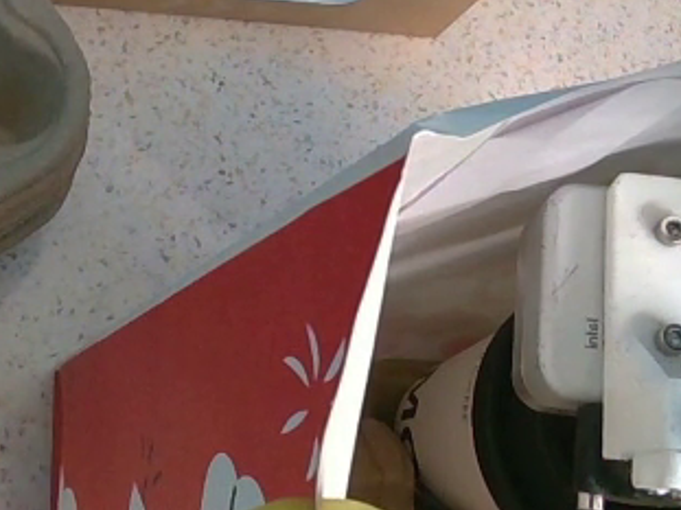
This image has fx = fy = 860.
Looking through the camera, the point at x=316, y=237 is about 13 centimeters away.
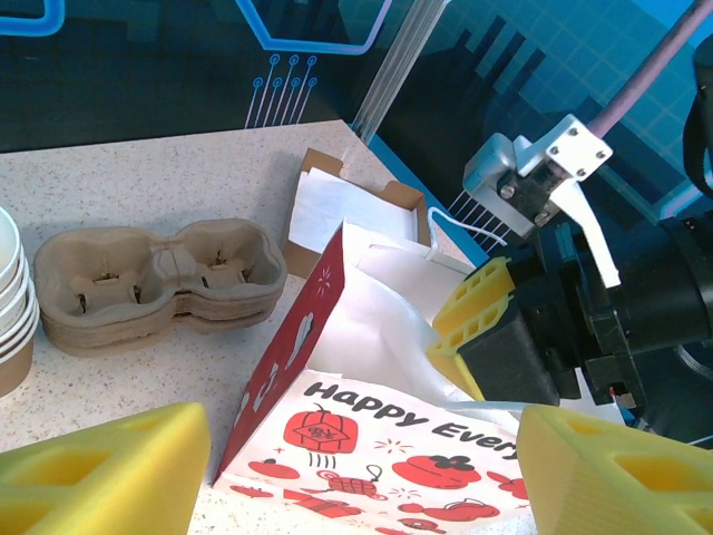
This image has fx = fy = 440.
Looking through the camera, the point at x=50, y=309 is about 33 centimeters away.
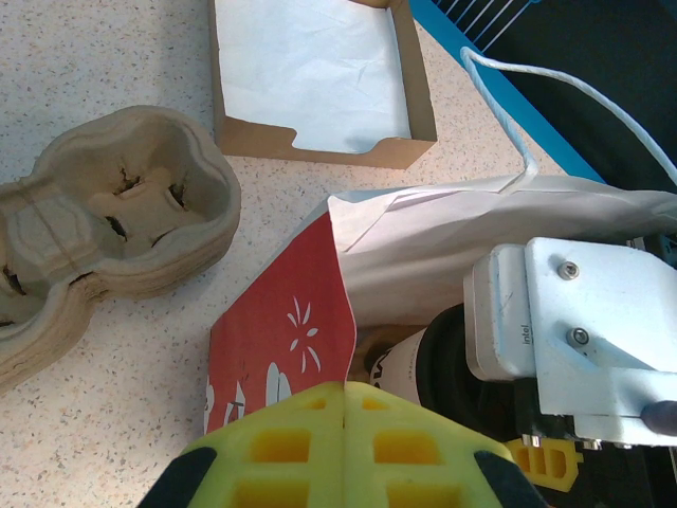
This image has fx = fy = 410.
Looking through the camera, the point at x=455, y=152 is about 49 centimeters away.
